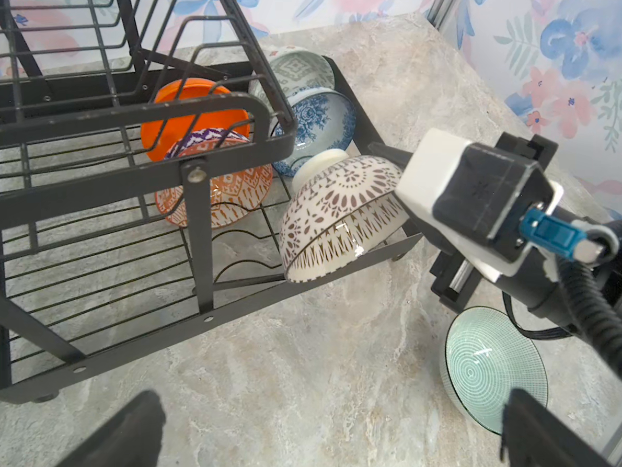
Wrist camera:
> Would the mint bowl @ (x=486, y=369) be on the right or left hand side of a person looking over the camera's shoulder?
Right
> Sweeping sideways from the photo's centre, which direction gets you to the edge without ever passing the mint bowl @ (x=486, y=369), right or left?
Left
